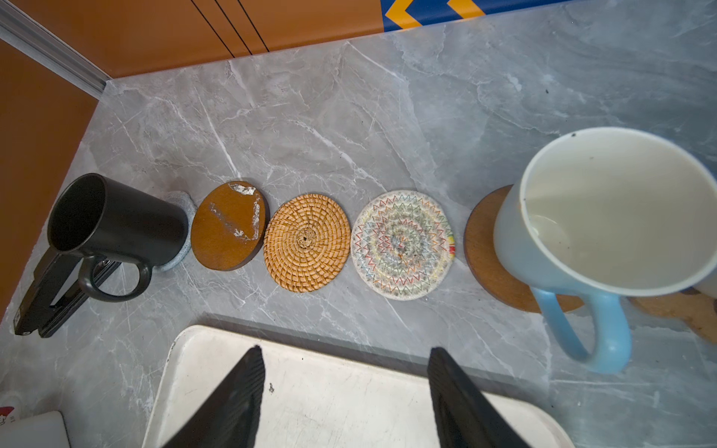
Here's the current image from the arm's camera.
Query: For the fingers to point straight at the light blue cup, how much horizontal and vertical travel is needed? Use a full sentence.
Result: Depth aside, aligning with the light blue cup needs a move of 180 mm to the right and 1 mm up.
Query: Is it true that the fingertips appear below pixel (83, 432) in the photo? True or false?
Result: False.
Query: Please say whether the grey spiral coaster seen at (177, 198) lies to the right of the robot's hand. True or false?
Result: false
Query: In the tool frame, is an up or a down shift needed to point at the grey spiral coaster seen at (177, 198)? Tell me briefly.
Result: You'd move down.
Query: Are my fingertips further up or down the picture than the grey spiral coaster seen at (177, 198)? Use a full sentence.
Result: In the picture, the fingertips appear further down.
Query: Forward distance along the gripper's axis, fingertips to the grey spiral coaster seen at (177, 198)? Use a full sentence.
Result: The along-axis distance from the fingertips to the grey spiral coaster seen at (177, 198) works out to 272 mm.
